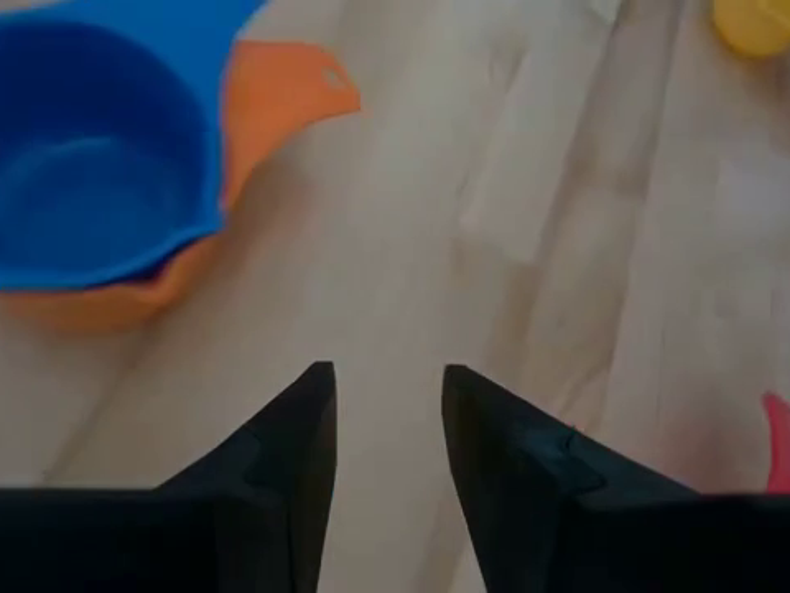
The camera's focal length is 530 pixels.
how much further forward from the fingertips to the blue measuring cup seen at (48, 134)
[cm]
The blue measuring cup seen at (48, 134) is 7.9 cm ahead.
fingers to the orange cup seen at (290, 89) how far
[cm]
Looks like 11.1 cm.
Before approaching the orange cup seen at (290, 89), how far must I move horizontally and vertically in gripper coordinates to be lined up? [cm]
Aligning the claw with the orange cup seen at (290, 89) in gripper coordinates takes 3.0 cm to the left and 6.1 cm up.
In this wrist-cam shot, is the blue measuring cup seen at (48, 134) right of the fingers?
No.
